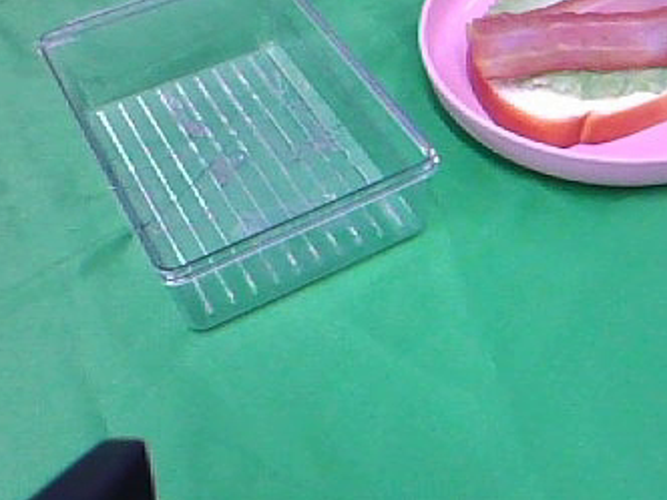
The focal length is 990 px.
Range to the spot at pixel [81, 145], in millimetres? Roughly 538 millimetres from the viewpoint.
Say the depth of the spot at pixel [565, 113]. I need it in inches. Depth: 19.2 inches.
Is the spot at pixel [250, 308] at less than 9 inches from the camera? No.
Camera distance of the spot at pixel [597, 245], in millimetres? Close to 457 millimetres.
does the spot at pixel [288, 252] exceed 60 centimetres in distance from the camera No.
